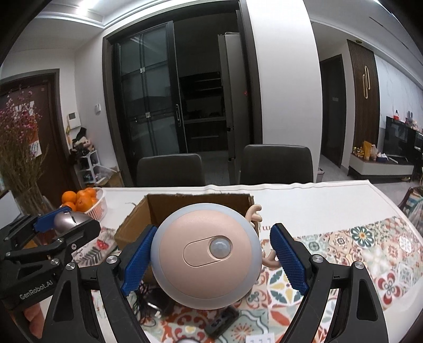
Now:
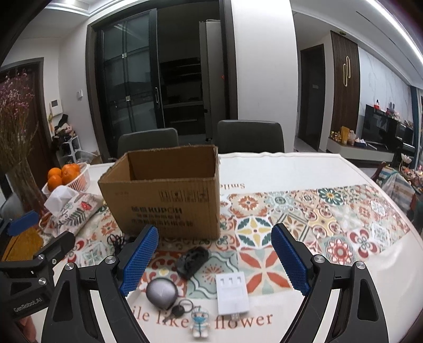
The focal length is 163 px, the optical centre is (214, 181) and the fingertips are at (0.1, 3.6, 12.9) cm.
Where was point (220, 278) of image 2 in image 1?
[250, 339]
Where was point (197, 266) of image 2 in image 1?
[226, 325]
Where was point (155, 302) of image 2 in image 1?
out of view
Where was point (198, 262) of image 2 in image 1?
[227, 320]
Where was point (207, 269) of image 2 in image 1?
[237, 328]
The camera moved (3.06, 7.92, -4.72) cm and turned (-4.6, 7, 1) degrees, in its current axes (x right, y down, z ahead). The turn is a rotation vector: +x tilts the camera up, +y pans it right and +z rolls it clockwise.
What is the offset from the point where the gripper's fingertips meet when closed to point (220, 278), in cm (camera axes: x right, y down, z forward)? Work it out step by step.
Match in image 1: (250, 339)
Lens distortion: too large to triangulate
Depth by eye ≈ 23.4 cm
Right of the camera ≈ 1.0 cm
Down from the camera ≈ 15.9 cm
Offset = (right, down, depth) - fingertips = (1.0, 15.9, 23.4) - (0.1, 3.6, 12.9) = (0.9, 12.3, 10.5) cm
Between the fingers? no
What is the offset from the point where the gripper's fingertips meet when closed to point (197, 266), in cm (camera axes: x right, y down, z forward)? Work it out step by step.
Match in image 1: (226, 325)
Lens distortion: too large to triangulate
Depth by eye ≈ 25.8 cm
Right of the camera ≈ -2.9 cm
Down from the camera ≈ 14.9 cm
Offset = (right, down, depth) - fingertips = (-2.9, 14.9, 25.8) - (0.1, 3.6, 12.9) = (-3.0, 11.3, 12.9) cm
Between the fingers? no
